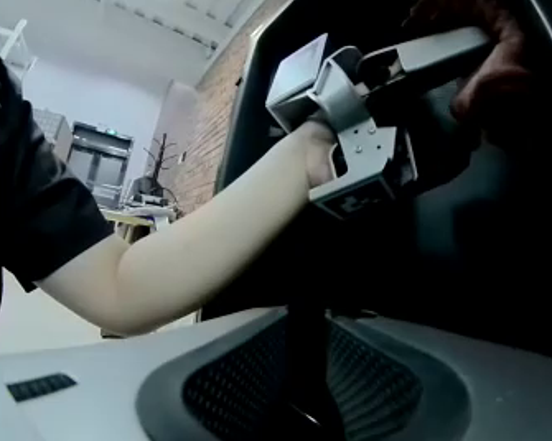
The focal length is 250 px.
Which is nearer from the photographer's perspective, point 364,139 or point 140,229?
point 364,139

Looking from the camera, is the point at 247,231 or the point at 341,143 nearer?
the point at 341,143

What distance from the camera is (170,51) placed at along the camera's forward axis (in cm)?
245.3

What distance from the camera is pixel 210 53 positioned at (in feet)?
8.575

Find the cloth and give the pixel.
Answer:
[498,71]

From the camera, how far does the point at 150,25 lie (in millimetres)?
2219

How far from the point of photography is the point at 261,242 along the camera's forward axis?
23.6 centimetres

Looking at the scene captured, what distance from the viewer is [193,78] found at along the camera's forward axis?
105.91 inches

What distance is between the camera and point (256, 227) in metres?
0.228

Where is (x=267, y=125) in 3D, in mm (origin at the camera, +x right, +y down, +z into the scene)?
(-14, -137, 345)

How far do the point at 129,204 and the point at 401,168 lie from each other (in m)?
1.622

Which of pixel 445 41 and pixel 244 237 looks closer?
pixel 445 41

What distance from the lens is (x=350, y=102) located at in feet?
0.504

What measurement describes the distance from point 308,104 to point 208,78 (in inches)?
106.41

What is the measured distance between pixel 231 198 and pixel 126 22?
332.6 centimetres

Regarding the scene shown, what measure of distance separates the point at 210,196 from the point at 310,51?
1.399 metres

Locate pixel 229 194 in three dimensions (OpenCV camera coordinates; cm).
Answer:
(-4.4, -2.4, 23.5)

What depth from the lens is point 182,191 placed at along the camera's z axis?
2185 millimetres
